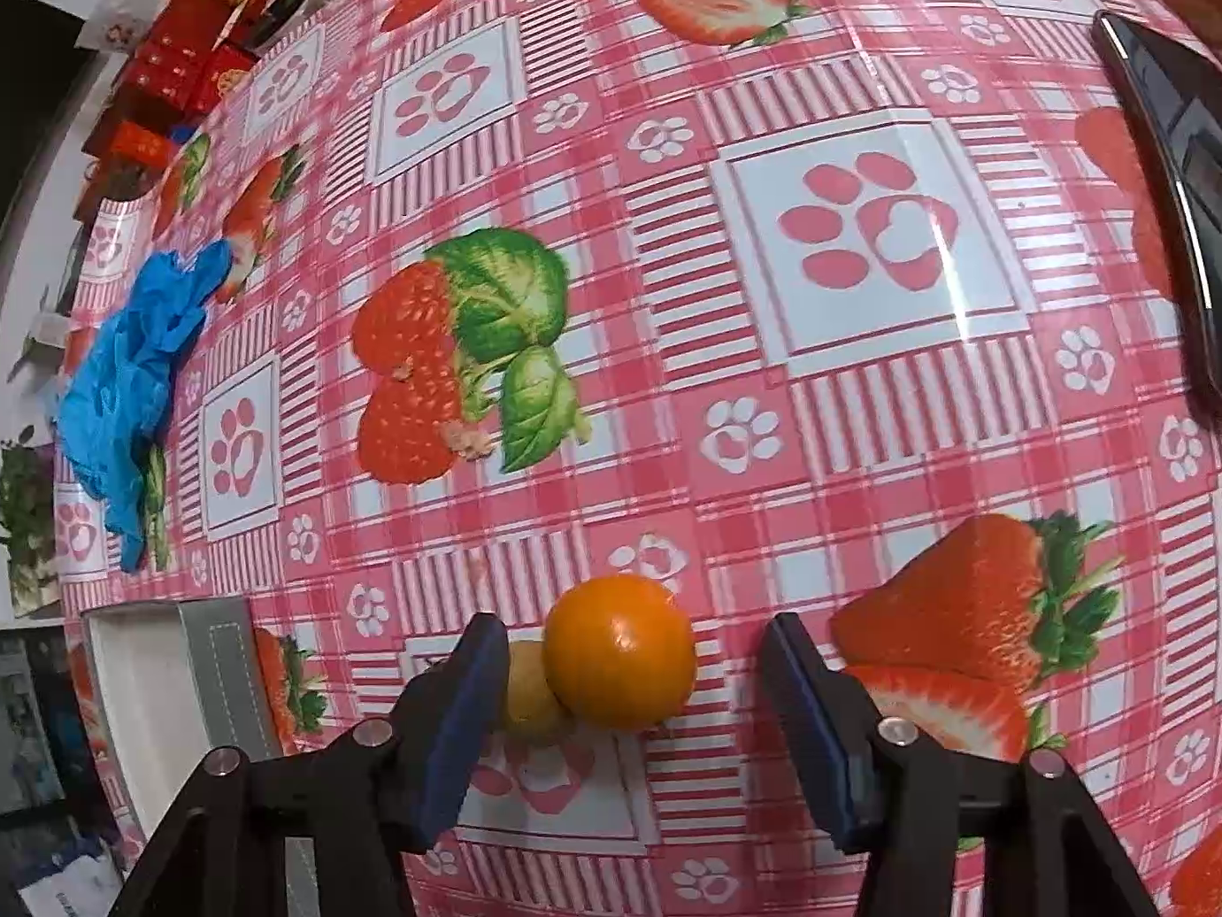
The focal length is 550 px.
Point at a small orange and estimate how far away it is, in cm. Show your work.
Pixel: (619, 645)
Edges: (545, 662), (693, 644)
Span in pixels = sqrt((693 - 545)^2 + (662 - 644)^2) = 149 px
Actual span: about 3.3 cm
Distance from the camera = focal length * actual span / span in pixels = 550 * 3.3 / 149 = 12.2 cm
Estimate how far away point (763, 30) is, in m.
0.130
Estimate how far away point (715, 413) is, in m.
0.132
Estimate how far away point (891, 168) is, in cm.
11.8
